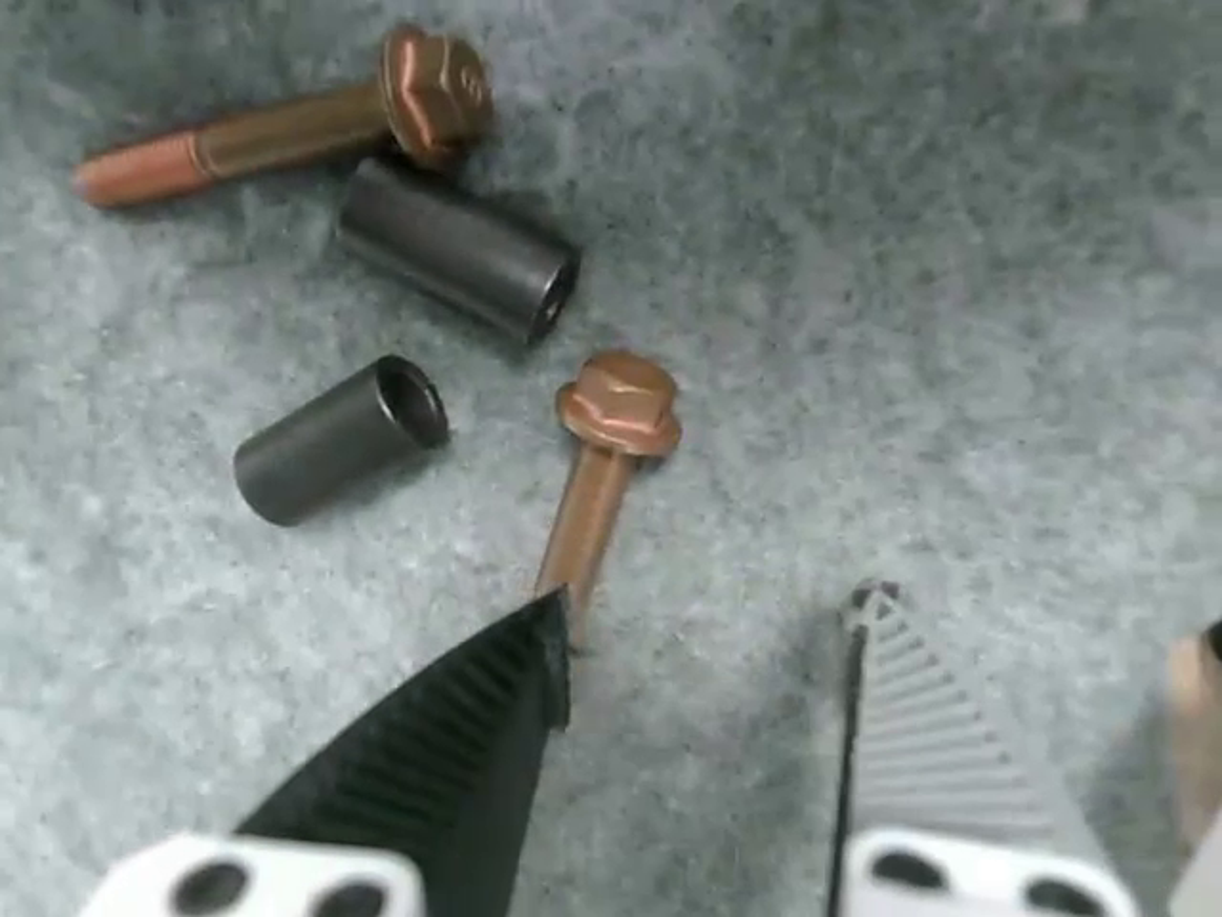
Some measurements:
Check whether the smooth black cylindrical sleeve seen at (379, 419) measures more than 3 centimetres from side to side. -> no
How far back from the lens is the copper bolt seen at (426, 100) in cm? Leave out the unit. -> 11.8
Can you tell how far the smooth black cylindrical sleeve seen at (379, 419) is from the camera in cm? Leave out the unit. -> 14.2
